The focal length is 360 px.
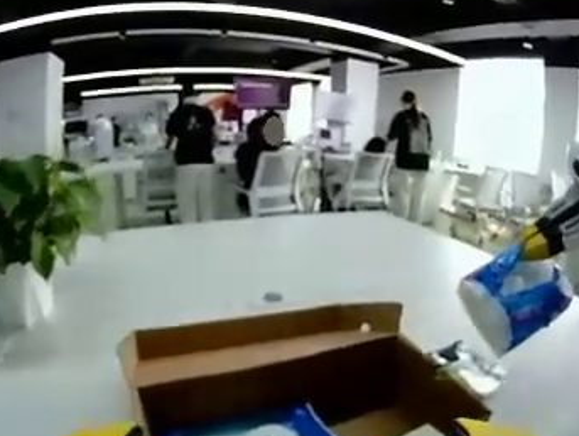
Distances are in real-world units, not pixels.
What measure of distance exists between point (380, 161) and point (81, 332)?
130.98 inches

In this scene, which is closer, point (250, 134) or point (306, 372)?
point (306, 372)

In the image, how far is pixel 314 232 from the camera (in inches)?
42.49

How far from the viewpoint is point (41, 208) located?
47.8 centimetres

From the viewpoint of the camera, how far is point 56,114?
4.705 meters

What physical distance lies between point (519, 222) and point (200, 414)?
159.30 inches

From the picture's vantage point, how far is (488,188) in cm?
377.5

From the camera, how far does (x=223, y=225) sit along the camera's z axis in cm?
112.9

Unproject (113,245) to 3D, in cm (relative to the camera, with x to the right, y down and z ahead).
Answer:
(-49.5, 6.5, 92.2)

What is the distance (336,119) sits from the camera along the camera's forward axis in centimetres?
422.9

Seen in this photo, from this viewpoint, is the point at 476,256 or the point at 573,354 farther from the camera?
the point at 476,256

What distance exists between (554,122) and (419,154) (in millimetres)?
2597

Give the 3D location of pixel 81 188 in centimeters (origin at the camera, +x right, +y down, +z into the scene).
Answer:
(-37.8, -6.6, 57.6)

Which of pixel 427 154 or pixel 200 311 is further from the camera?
pixel 427 154

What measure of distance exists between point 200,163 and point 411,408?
2.803 metres

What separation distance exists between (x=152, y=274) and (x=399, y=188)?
3352 mm

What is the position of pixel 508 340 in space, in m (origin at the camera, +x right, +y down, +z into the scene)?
(0.234, 0.122, 0.311)

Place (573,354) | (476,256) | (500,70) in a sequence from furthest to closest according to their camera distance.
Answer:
(500,70), (476,256), (573,354)

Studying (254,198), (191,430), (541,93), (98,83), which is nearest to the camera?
(191,430)

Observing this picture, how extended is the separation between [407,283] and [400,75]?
707.3 cm

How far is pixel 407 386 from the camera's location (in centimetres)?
35.3

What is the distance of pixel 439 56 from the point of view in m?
5.326

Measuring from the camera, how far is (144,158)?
3.023 metres
